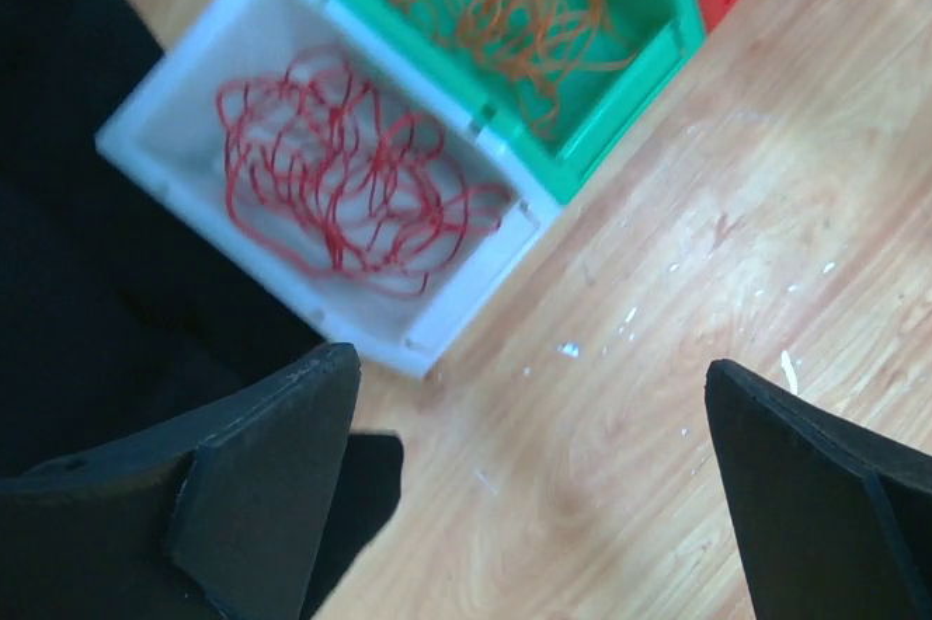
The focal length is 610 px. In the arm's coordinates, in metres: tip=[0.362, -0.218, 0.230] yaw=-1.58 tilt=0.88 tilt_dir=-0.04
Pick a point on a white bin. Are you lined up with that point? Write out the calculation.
White bin: at (271, 16)
Spot straight below the gripper: (520, 324)
Error right in the picture ≈ -0.122 m
Error up in the picture ≈ 0.147 m
Picture right, in the arm's axes = (cos(yaw), sin(yaw)) = (cos(-1.58), sin(-1.58)) = (-0.009, -1.000)
Picture up, in the arm's axes = (-sin(yaw), cos(yaw)) = (1.000, -0.009)
Move = error right × picture right + error up × picture up = -0.122 × (-0.009, -1.000) + 0.147 × (1.000, -0.009) = (0.148, 0.121) m
New position = tip + move = (0.362, -0.218) + (0.148, 0.121) = (0.510, -0.097) m
Distance to move = √(0.148² + 0.121²) = 0.191 m
Lined up (within 0.02 m)? 0.191 ≥ 0.02, so no
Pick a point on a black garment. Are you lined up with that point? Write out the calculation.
Black garment: at (103, 326)
Spot straight below the gripper: (520, 324)
Error right in the picture ≈ -0.168 m
Error up in the picture ≈ 0.001 m
Picture right, in the arm's axes = (cos(yaw), sin(yaw)) = (cos(-1.58), sin(-1.58)) = (-0.009, -1.000)
Picture up, in the arm's axes = (-sin(yaw), cos(yaw)) = (1.000, -0.009)
Move = error right × picture right + error up × picture up = -0.168 × (-0.009, -1.000) + 0.001 × (1.000, -0.009) = (0.003, 0.168) m
New position = tip + move = (0.362, -0.218) + (0.003, 0.168) = (0.365, -0.050) m
Distance to move = √(0.003² + 0.168²) = 0.168 m
Lined up (within 0.02 m)? 0.168 ≥ 0.02, so no
